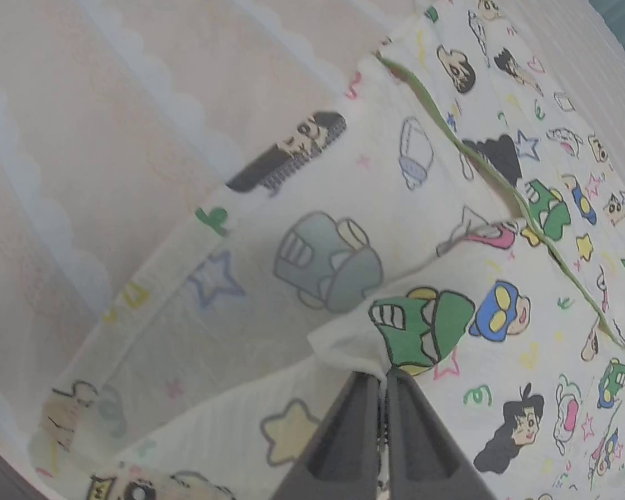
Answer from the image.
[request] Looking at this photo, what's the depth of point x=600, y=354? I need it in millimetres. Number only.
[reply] 166
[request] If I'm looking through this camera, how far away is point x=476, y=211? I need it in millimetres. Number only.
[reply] 150
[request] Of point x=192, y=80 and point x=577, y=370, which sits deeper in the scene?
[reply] point x=577, y=370
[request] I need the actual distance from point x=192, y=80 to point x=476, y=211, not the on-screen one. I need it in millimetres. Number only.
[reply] 172
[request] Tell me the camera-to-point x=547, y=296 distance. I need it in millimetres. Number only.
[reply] 156
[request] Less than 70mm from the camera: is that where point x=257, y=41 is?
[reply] nope
